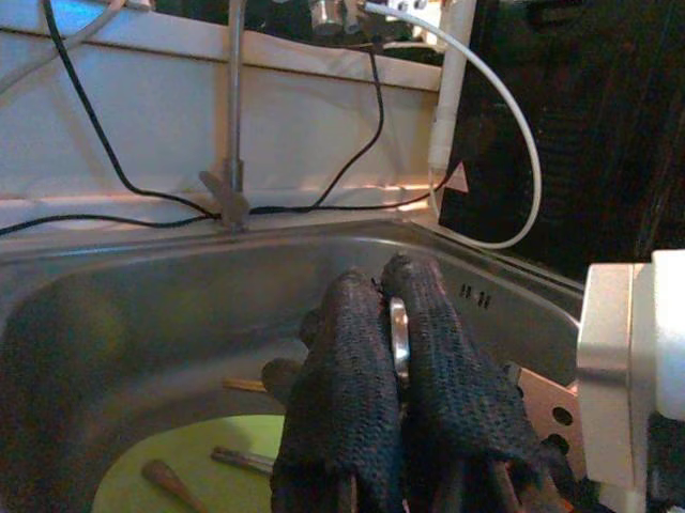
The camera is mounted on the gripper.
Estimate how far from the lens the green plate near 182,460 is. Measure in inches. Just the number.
16.3

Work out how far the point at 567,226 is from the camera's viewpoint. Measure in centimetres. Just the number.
51.0

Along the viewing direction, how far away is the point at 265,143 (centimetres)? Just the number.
58.8

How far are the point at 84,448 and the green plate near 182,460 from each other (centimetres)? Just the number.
8.9

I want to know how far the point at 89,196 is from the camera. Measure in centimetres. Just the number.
48.3

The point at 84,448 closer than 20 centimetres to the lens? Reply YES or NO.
NO.

